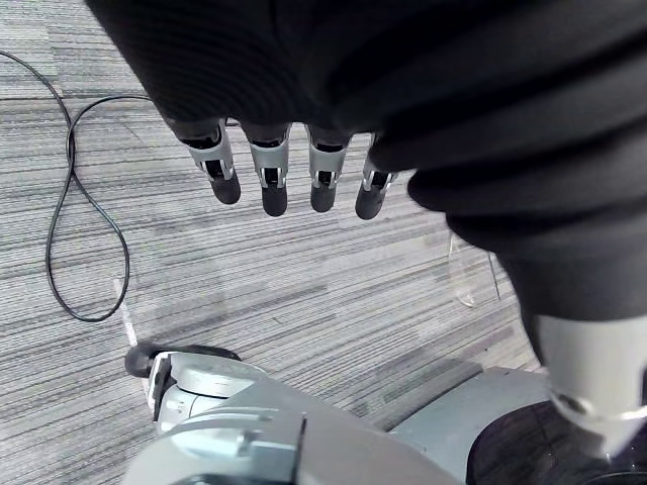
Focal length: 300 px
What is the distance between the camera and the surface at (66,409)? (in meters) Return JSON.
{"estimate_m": 0.467}
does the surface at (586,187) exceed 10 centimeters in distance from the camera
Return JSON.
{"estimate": false}
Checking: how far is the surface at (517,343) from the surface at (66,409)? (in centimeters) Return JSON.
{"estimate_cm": 118.5}
